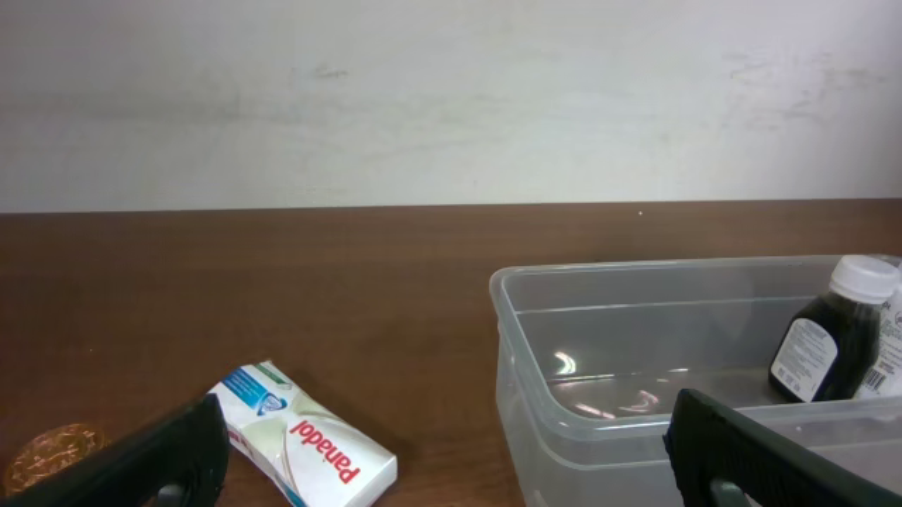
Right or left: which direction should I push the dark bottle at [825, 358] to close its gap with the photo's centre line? left
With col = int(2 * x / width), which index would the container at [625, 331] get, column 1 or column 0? column 1
